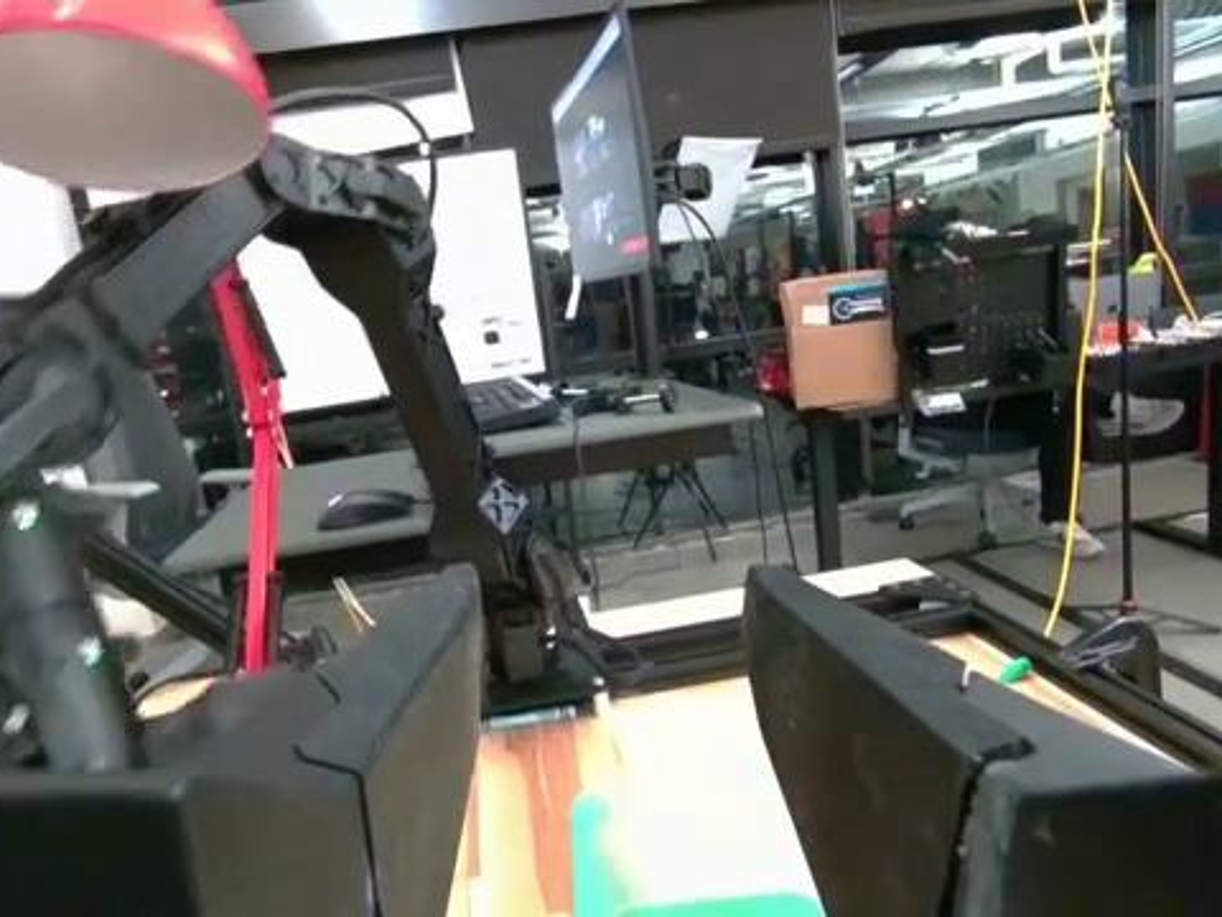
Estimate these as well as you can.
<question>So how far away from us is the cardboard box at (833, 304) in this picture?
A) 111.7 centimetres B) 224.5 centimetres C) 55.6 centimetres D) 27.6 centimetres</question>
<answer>B)</answer>
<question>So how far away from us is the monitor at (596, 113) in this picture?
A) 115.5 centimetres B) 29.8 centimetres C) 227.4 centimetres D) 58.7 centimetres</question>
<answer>A)</answer>
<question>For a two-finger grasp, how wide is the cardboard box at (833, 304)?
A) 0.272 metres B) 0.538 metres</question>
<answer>A)</answer>
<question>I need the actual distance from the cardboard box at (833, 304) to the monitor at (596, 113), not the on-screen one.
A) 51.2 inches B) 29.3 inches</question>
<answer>A)</answer>
